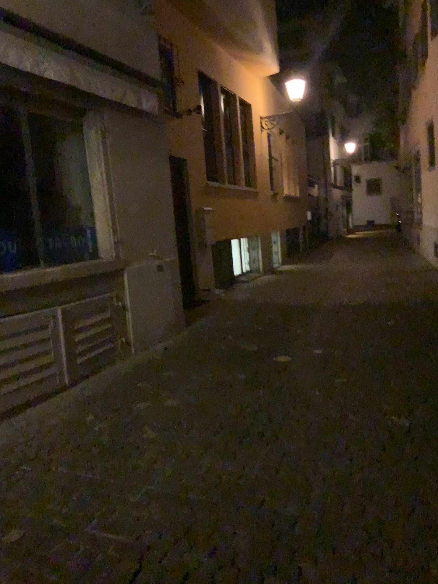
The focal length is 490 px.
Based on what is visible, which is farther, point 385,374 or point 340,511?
point 385,374

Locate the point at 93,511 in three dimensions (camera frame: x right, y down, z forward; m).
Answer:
(-0.66, 1.19, 2.56)

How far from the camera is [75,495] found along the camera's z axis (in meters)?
2.71

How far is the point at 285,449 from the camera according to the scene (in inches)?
124

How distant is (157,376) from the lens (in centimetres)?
465

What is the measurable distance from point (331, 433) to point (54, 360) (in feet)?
8.09

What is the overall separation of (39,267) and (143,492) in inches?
97.5

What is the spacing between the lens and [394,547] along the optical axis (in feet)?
7.21

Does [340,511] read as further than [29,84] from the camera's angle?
No

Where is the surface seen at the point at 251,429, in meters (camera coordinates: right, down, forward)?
(0.23, 1.02, 3.46)

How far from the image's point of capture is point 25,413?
3852mm

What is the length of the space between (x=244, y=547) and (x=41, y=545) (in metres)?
0.97

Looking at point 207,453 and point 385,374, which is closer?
point 207,453

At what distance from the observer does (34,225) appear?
4.45m

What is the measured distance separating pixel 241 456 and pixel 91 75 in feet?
12.0

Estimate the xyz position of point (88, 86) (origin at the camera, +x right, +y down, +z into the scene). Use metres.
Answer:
(-1.21, -1.87, 4.57)

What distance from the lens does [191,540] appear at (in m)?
2.31

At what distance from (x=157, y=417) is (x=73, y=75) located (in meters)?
3.08

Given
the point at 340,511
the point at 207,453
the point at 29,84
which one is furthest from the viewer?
the point at 29,84

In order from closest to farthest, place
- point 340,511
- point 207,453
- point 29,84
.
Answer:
point 340,511
point 207,453
point 29,84

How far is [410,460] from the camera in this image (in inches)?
116

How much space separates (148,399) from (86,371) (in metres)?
0.98

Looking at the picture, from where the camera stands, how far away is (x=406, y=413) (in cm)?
354
